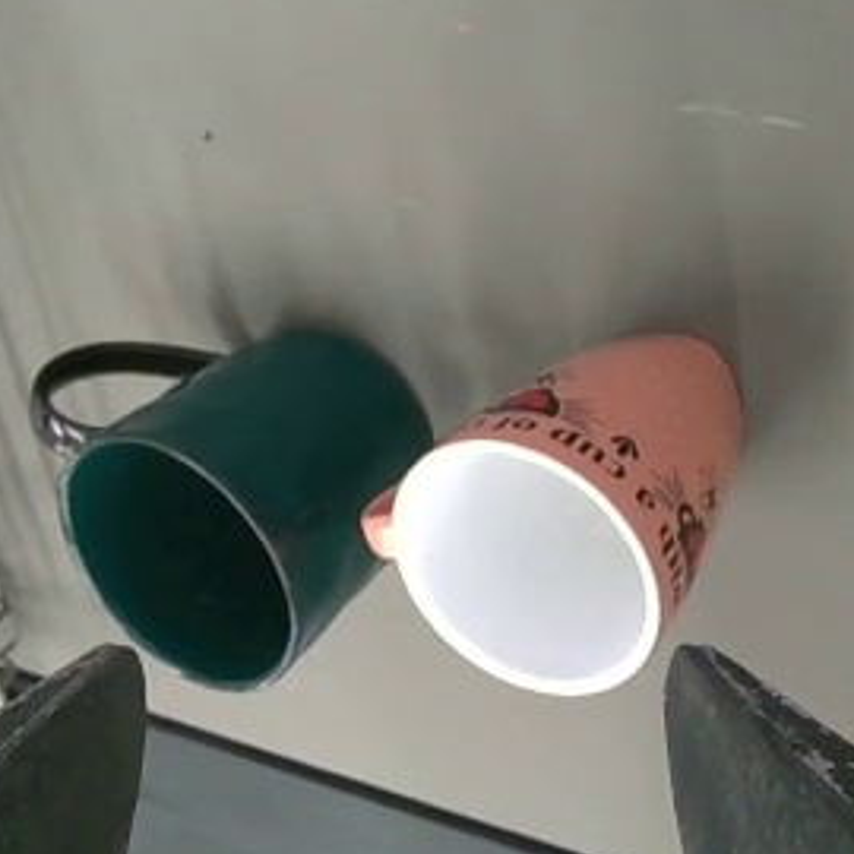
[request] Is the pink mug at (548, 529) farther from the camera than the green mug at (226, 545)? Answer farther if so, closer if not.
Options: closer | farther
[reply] closer
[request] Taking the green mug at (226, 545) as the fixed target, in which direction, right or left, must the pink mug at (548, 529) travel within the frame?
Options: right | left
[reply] left
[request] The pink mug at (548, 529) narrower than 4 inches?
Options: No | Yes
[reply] Yes
